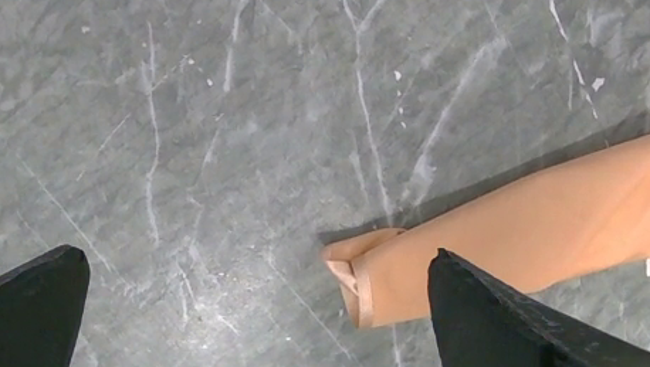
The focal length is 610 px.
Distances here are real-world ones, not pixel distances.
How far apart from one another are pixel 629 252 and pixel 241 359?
257mm

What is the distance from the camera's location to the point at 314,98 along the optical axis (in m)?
0.366

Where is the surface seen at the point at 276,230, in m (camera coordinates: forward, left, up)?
(0.384, 0.031, -0.029)

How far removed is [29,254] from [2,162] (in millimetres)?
59

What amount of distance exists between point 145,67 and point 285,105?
8.4 centimetres

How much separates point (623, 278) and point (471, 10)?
8.53 inches

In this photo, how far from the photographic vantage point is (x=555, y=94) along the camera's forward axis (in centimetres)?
39.1

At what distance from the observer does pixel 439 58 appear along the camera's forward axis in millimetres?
373

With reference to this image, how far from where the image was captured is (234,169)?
37.0cm

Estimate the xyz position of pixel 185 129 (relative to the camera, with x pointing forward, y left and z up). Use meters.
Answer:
(0.358, 0.083, 0.032)

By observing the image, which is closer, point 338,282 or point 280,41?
point 280,41

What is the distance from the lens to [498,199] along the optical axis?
387mm

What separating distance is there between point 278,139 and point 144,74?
0.287 feet

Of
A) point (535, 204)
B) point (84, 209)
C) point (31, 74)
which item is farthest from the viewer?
point (535, 204)

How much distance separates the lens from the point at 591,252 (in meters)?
0.396

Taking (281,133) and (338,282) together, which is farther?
(338,282)

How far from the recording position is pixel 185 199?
14.53 inches

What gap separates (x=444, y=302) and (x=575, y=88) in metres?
0.300

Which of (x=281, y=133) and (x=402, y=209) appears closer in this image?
(x=281, y=133)

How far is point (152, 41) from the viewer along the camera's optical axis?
34.2 cm

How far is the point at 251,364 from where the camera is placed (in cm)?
40.7

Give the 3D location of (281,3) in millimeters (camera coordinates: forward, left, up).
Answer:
(348, 25, 103)

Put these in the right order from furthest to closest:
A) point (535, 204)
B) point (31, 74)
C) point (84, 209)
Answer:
point (535, 204)
point (84, 209)
point (31, 74)
